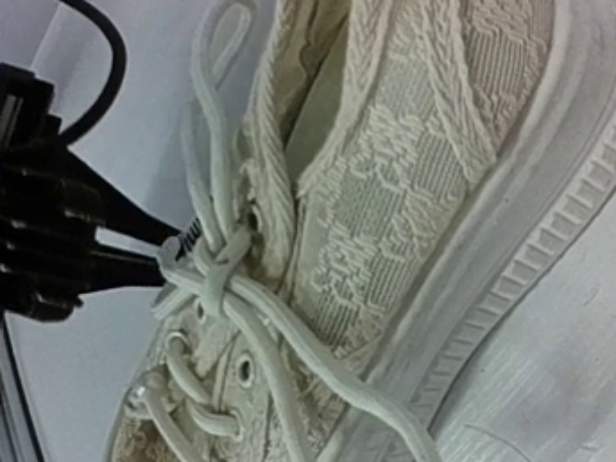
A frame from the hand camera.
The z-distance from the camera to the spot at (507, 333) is 0.158 meters.
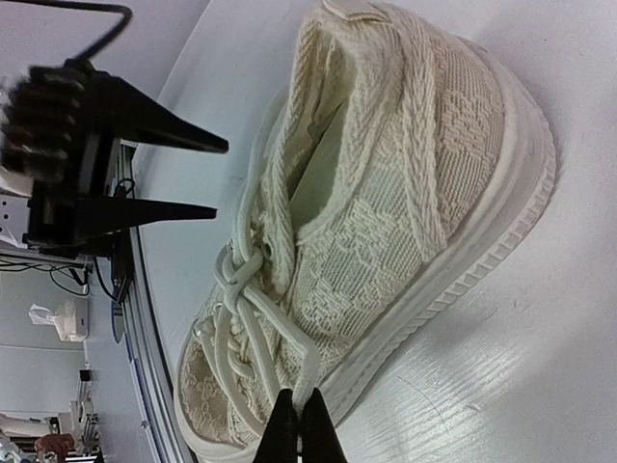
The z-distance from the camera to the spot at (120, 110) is 0.146 meters.
